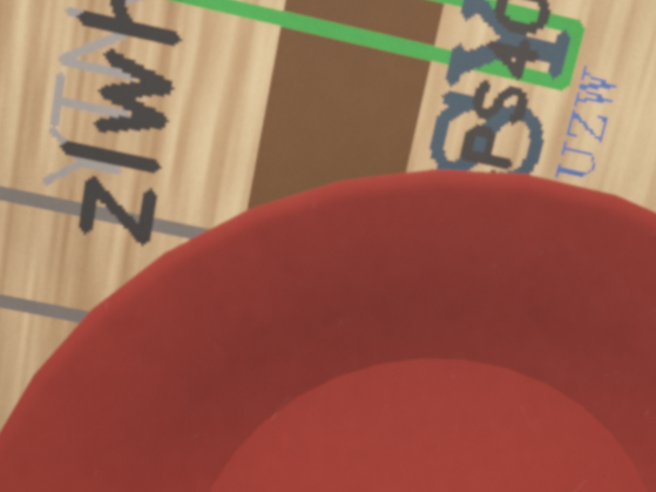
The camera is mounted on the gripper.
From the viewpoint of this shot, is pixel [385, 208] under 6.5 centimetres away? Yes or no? No.
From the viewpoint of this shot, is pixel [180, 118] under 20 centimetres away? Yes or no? Yes.
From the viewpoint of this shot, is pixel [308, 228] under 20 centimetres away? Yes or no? Yes.
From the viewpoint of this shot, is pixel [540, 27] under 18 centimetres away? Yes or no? Yes.
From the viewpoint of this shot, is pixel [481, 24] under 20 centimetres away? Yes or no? Yes.
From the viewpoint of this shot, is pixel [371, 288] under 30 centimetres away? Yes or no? Yes.
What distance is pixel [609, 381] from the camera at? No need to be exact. 15 centimetres.
